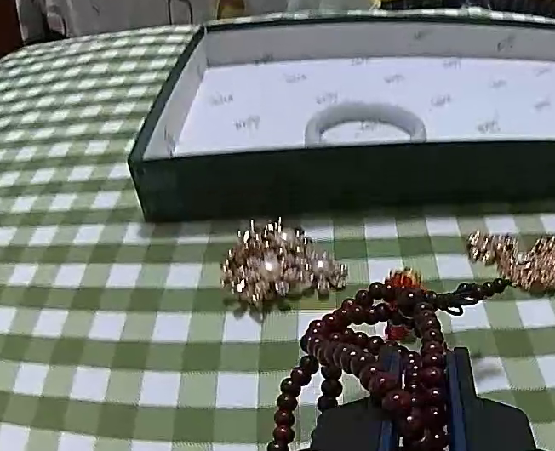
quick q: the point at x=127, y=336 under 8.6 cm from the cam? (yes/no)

No

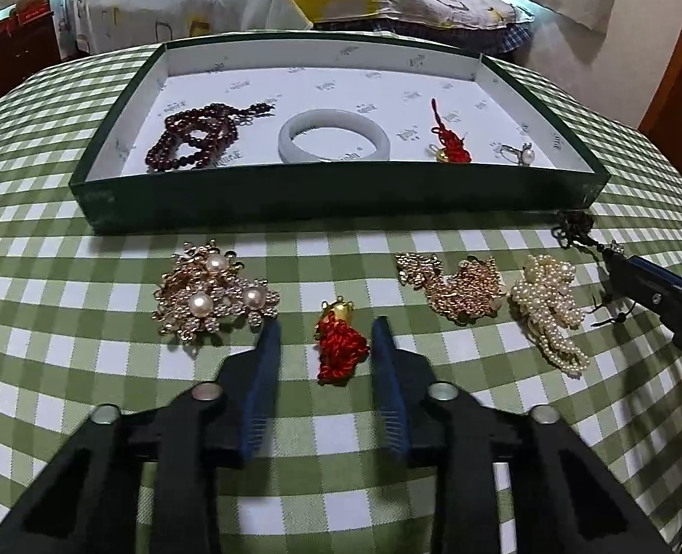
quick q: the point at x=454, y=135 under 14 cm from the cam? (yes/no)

No

